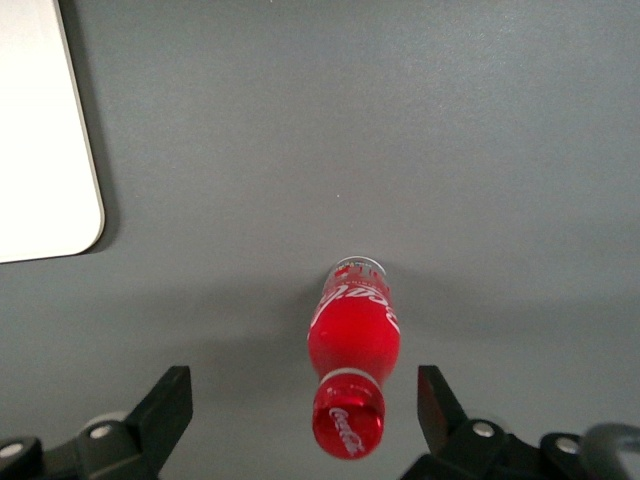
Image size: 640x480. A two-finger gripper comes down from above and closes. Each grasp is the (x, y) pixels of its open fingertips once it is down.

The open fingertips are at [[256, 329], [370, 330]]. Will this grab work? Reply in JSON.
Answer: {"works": false, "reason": "slips"}

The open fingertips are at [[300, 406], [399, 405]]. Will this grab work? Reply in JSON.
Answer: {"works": true}

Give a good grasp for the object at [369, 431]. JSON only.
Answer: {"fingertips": [[293, 381], [406, 384]]}

